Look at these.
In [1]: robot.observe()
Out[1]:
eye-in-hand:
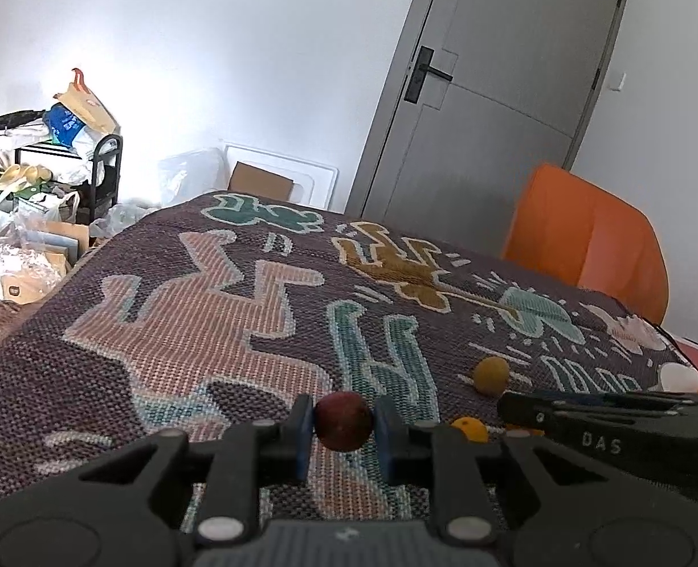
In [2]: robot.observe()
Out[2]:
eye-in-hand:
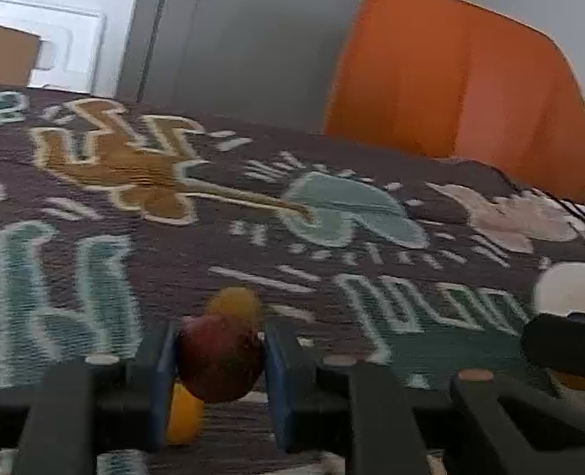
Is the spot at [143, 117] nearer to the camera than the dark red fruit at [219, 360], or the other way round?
The dark red fruit at [219, 360]
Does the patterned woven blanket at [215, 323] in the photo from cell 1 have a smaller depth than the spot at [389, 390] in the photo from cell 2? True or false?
False
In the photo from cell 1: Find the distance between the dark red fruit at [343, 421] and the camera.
Roughly 129 mm
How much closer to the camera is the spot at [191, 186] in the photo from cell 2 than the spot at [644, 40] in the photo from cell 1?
767 mm
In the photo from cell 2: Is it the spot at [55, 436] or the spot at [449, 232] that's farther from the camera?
The spot at [449, 232]
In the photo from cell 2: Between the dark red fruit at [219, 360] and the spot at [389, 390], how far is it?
Roughly 46 mm
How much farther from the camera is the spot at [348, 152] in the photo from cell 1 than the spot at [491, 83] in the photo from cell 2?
747 mm
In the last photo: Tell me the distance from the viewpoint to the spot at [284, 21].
Roughly 1700 mm
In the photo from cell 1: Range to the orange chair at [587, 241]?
Roughly 822 mm
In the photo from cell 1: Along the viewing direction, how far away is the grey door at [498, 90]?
Roughly 1525 mm
